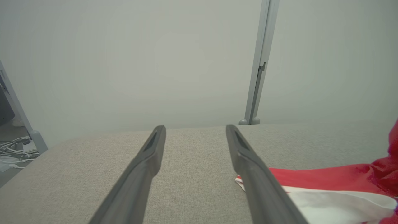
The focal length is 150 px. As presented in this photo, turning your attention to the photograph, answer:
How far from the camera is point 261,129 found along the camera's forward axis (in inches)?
16.08

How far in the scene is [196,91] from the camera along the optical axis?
653 millimetres

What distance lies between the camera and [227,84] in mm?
660

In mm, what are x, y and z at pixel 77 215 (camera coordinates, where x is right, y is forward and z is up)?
(-163, 194, -131)

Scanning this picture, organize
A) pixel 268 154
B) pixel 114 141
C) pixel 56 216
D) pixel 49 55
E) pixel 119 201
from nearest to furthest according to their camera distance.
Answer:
pixel 119 201 < pixel 56 216 < pixel 268 154 < pixel 114 141 < pixel 49 55

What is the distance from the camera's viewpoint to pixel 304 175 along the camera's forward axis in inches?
9.34

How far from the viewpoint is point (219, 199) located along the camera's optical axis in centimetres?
21.4

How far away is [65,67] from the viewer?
548 mm

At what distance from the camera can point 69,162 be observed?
293 mm

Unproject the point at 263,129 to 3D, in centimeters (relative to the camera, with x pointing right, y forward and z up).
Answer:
(17.1, 40.8, -3.1)

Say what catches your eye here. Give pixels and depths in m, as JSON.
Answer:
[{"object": "grey post", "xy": [259, 62], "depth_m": 0.646}, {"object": "pale wall", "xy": [124, 46], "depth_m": 0.550}]

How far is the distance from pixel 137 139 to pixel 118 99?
0.34 m

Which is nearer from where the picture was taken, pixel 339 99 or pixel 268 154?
pixel 268 154

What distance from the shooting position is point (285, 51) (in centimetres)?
63.5

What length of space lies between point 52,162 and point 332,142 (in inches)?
24.77

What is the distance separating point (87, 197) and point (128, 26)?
545 mm

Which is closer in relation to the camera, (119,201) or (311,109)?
(119,201)

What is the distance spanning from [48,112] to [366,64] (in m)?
1.45
